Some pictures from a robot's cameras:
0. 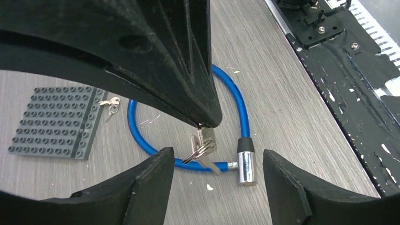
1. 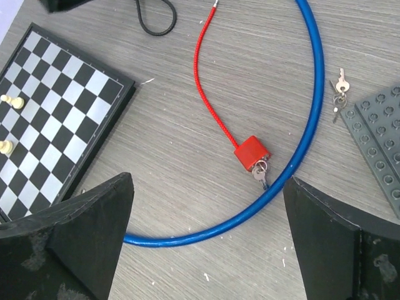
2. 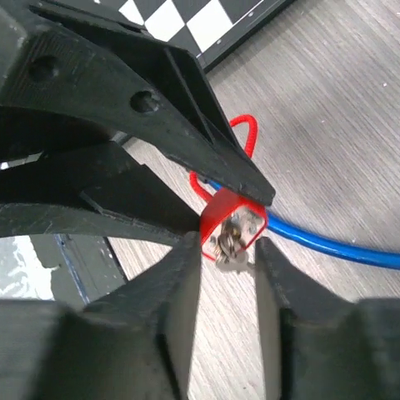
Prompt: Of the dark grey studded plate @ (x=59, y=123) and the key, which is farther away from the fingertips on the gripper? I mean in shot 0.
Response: the dark grey studded plate

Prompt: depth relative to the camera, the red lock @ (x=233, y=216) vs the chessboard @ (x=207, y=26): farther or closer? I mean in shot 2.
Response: closer

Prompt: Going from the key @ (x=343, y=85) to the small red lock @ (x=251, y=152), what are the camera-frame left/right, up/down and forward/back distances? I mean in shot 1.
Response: left 4.3 in; down 3.1 in; forward 0.2 in

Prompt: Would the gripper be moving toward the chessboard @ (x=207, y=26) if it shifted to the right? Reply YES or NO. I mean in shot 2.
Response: NO

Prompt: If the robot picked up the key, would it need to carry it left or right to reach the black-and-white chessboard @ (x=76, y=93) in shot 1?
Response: left

